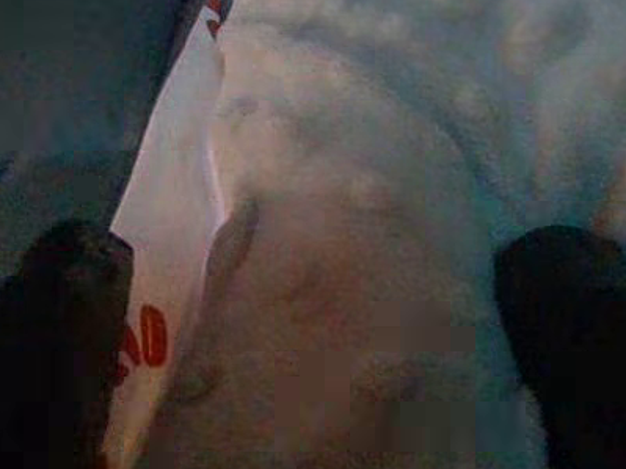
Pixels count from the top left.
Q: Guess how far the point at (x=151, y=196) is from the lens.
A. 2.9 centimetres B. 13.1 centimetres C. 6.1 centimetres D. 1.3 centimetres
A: B
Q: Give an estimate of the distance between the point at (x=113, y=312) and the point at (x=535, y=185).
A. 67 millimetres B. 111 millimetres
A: A
